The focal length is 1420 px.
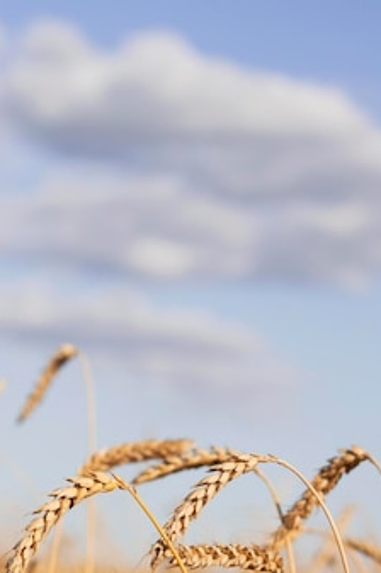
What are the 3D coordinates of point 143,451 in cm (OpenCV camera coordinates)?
(-10, 35, 297)

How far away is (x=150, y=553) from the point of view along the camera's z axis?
1.88 meters

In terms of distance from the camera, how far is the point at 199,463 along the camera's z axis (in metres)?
2.30

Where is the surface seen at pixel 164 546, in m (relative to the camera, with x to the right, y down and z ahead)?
(-0.04, 0.35, 1.88)

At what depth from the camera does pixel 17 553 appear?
5.77 feet

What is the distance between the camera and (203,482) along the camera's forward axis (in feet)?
6.32

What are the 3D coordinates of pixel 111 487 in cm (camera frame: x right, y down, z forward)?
(-10, 27, 187)

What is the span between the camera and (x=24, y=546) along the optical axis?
1785 mm

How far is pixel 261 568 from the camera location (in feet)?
6.62

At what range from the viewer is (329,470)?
2324 mm

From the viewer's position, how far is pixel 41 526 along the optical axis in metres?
1.83

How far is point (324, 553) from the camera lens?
5451 mm
